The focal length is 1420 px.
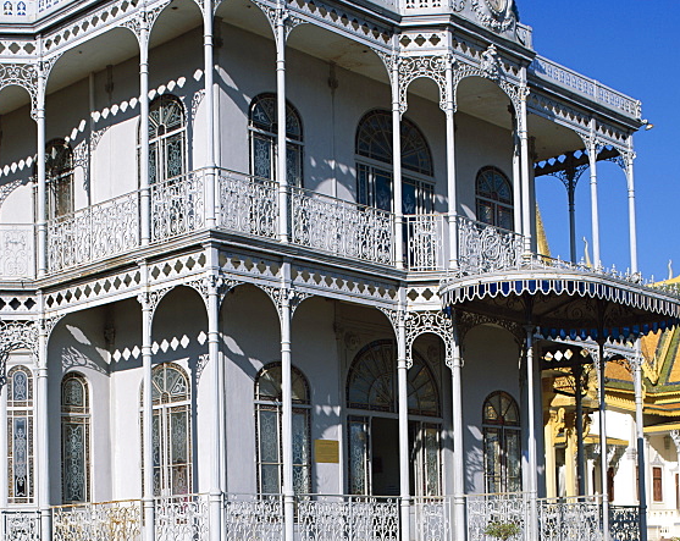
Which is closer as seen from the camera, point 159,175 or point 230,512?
point 230,512

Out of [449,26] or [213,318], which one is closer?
[213,318]

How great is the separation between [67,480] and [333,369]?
4.61 meters

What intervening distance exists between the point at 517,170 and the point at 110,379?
7926mm

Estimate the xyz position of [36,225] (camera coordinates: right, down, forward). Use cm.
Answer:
(-485, -72, 2255)

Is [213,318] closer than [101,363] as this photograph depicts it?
Yes

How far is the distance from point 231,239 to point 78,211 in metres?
3.94

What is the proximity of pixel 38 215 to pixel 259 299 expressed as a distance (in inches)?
172

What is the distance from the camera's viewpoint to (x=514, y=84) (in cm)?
2421

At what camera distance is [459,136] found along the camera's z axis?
2627cm

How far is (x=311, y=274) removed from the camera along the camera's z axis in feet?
68.4

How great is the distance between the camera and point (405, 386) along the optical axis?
21.9 meters

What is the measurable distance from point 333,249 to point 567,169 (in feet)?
27.1

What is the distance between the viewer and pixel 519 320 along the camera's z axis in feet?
79.2

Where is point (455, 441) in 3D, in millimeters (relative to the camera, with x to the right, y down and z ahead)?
(1829, 2696, 22421)

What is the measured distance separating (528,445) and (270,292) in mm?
6178

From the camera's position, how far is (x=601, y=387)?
81.2ft

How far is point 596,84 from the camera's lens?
26.7 metres

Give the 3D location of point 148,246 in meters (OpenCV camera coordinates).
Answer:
(-2.73, -0.35, 20.16)

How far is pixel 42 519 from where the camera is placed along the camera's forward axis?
21.5m

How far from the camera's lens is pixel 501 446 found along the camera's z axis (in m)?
26.0
